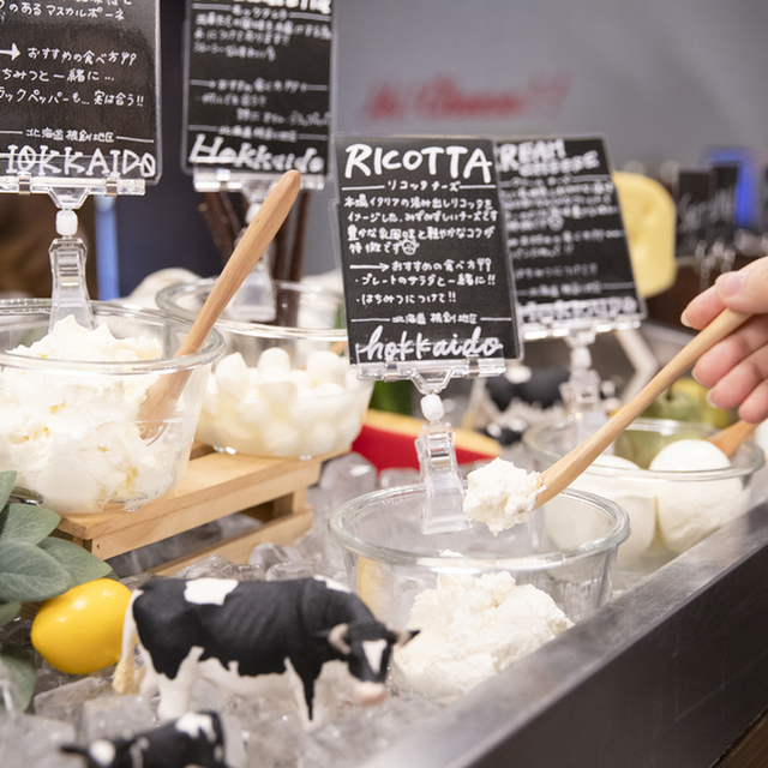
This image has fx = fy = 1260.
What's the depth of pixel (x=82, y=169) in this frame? 68.9 cm
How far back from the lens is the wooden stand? 70.0 cm
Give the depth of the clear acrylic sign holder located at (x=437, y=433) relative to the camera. 66.9 cm
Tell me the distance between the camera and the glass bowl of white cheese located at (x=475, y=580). 58.4 cm
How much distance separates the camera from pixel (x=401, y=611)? 58.5 cm
